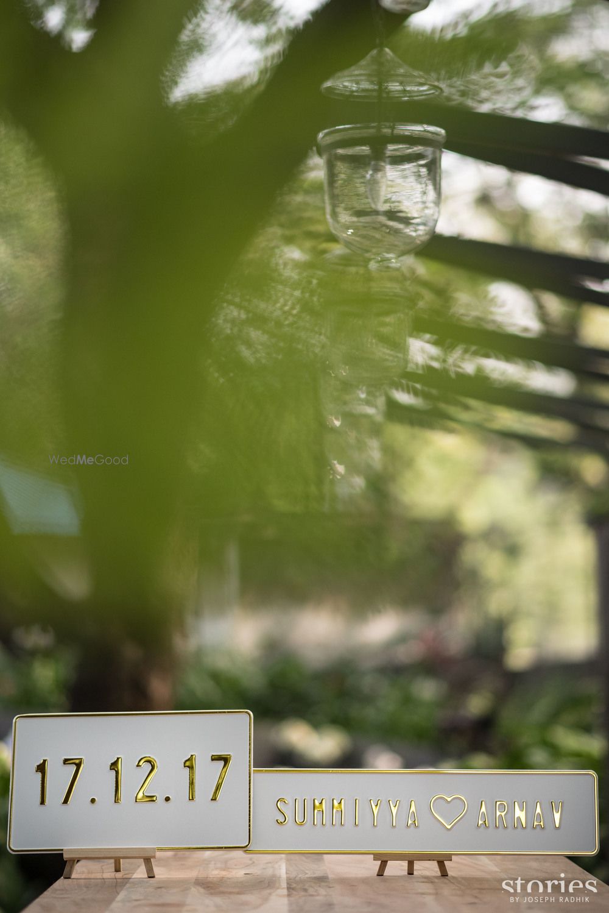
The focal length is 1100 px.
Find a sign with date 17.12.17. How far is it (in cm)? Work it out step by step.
Position in the image: (130, 780)
Opposite edges: (12, 785), (249, 776)
Apparent size = √((249 - 12)² + (785 - 776)²) = 237 px
Actual size ≈ 34.0 cm
Depth = focal length × actual size / apparent size = 1100 × 34.0 / 237 = 157.8 cm
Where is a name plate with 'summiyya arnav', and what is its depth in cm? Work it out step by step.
Position in the image: (423, 812)
Opposite edges: (253, 810), (595, 812)
Apparent size = √((595 - 253)² + (812 - 810)²) = 342 px
Actual size ≈ 49.0 cm
Depth = focal length × actual size / apparent size = 1100 × 49.0 / 342 = 157.6 cm
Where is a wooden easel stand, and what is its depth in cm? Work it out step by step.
Position in the image: (111, 854)
Opposite edges: (64, 858), (156, 856)
Apparent size = √((156 - 64)² + (858 - 856)²) = 92 px
Actual size ≈ 13.0 cm
Depth = focal length × actual size / apparent size = 1100 × 13.0 / 92 = 155.4 cm
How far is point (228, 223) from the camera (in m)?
1.899
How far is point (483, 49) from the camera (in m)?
1.803
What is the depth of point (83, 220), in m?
1.935
